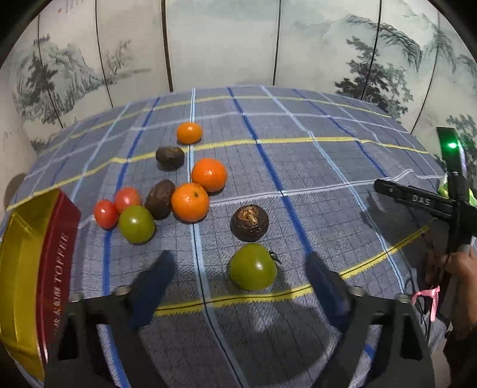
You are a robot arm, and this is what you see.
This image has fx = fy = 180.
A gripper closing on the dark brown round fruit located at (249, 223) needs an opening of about 3.4 centimeters.
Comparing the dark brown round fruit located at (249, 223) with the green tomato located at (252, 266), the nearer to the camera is the green tomato.
